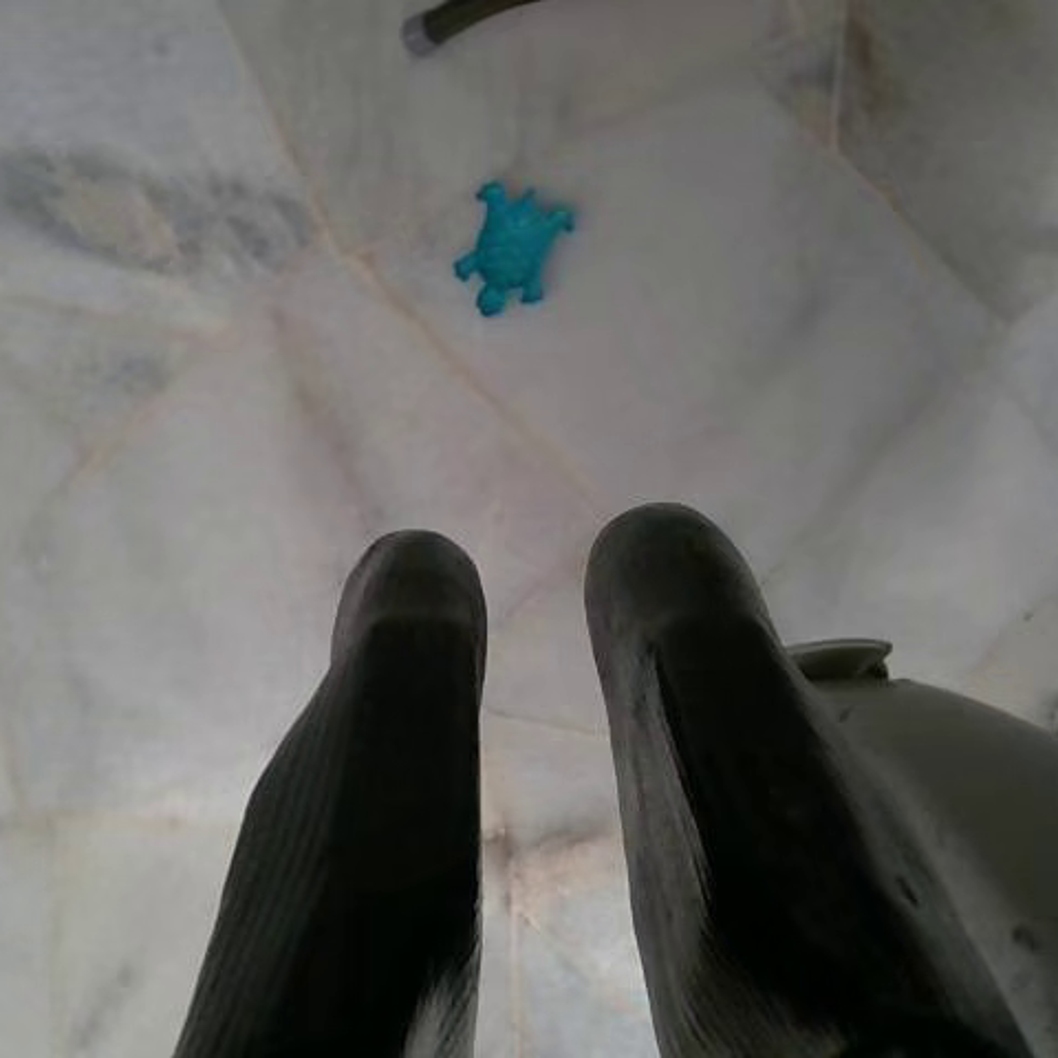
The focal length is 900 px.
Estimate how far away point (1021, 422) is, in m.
0.620
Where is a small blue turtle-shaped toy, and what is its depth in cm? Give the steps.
Location: (521, 230)
Endpoints: (481, 312), (533, 192)
Size in the image = √((533 - 481)² + (312 - 192)²) = 131 px
Real size ≈ 9.2 cm
Distance from the camera = focal length · real size / size in the image = 900 · 9.2 / 131 = 63.2 cm
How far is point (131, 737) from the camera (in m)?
0.704
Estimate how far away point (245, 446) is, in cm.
68.5
